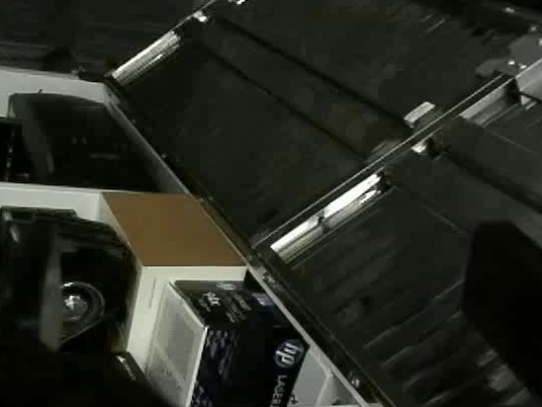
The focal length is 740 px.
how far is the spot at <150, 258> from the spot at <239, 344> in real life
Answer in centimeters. Around 16.4 centimeters, point to point.
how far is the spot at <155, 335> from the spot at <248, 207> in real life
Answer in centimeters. Around 22.5 centimeters, point to point.
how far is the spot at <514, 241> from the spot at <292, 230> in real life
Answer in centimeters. Around 79.3 centimeters, point to point.
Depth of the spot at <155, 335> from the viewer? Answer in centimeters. About 93.5 centimeters.
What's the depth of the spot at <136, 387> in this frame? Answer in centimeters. It's roughly 9.1 centimeters from the lens.
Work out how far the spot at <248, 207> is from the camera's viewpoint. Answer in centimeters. I'd estimate 103.8 centimeters.
